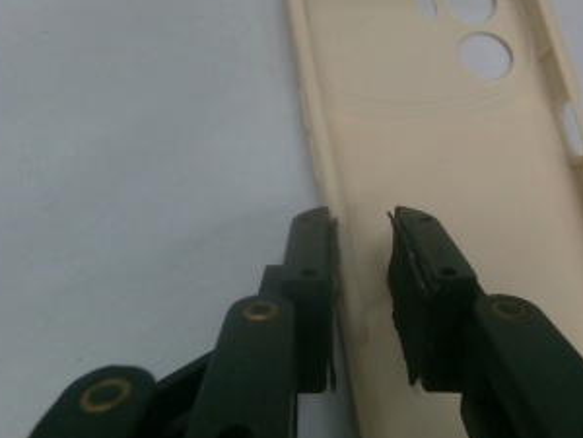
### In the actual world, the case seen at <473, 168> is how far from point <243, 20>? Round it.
8 cm

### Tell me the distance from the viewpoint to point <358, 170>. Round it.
11 cm

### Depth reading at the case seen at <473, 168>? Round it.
12 cm

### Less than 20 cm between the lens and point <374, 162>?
Yes

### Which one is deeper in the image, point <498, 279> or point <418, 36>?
Point <418, 36>

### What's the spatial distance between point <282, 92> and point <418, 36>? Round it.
5 cm

